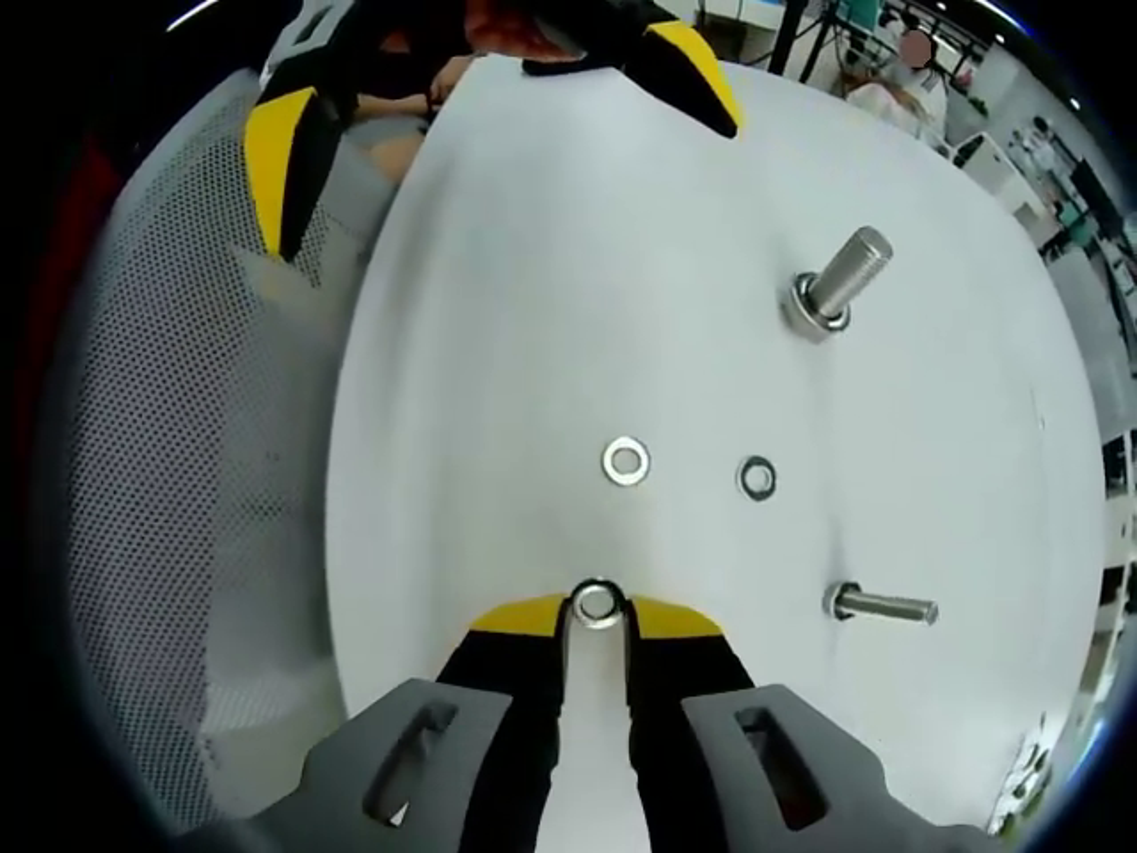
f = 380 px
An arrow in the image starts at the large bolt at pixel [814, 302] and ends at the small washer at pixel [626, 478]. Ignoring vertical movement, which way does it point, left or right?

left

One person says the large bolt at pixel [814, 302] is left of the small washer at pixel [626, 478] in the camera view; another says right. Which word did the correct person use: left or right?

right

